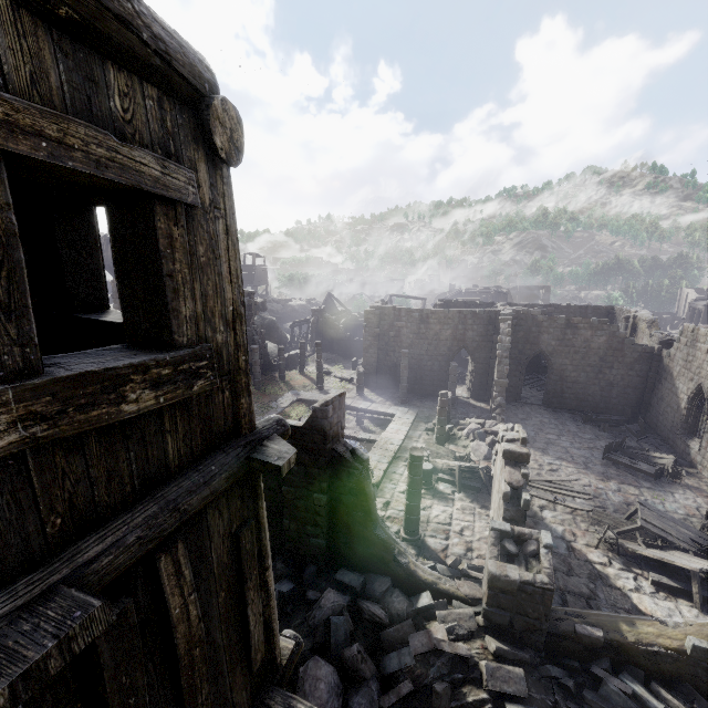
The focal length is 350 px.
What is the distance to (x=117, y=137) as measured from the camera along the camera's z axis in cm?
190

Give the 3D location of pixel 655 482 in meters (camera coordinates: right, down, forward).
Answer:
(13.93, 5.96, 16.36)

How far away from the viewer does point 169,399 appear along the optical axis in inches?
86.7

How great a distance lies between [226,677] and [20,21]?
4.51 meters

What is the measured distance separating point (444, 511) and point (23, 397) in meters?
14.9

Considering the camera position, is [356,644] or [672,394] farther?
[672,394]

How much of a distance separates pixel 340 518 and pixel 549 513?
9.29 meters

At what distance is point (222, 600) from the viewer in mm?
2945

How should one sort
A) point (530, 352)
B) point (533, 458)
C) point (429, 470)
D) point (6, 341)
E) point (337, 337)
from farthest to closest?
point (337, 337) > point (530, 352) > point (533, 458) > point (429, 470) > point (6, 341)

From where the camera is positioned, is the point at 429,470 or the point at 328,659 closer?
the point at 328,659

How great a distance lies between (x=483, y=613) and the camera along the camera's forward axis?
8.45 meters

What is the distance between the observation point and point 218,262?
2.64m

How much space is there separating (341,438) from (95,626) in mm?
8784

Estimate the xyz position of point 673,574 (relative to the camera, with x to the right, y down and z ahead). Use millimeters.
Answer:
(10178, 7038, 11289)

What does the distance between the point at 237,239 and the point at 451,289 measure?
78860 millimetres

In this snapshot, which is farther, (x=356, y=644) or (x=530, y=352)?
(x=530, y=352)

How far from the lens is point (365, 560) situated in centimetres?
985

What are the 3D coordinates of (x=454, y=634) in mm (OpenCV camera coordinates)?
(2331, 6529, 8242)

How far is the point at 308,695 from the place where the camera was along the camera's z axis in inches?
281

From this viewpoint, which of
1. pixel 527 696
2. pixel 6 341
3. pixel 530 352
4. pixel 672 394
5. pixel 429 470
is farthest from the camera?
pixel 530 352

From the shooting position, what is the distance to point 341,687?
24.0ft

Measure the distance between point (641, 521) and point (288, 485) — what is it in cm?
1236

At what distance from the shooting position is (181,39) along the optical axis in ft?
7.42
